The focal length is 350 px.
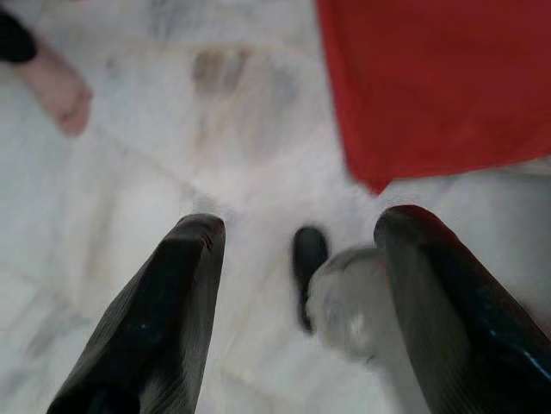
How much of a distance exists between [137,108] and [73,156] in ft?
0.506

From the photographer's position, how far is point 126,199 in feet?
2.146

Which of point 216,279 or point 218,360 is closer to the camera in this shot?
point 216,279

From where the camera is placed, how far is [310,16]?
2.042 feet

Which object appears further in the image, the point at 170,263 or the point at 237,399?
the point at 237,399

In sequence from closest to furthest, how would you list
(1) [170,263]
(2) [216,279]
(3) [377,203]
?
(1) [170,263], (2) [216,279], (3) [377,203]

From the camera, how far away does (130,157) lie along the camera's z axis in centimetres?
65.1

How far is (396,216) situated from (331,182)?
542 millimetres

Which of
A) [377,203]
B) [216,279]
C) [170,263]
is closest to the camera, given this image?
[170,263]

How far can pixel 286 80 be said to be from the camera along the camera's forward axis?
0.633 m

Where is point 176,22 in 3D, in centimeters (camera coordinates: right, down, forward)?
(-19.0, -34.4, 64.4)

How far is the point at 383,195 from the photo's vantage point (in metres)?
0.629

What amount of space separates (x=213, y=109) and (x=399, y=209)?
59.2 cm

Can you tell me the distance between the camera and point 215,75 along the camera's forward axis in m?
0.639

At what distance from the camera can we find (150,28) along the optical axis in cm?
64.9

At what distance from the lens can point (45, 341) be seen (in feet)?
2.203

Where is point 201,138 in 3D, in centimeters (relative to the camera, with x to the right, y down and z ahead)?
(-14.1, -12.8, 64.3)

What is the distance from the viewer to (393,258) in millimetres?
94

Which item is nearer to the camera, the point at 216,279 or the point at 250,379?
the point at 216,279

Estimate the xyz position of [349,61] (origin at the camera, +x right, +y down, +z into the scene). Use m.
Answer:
(0.114, -0.233, 0.552)

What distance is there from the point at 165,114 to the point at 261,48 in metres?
0.214

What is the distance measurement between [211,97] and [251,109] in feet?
0.258

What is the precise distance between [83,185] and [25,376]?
393 millimetres
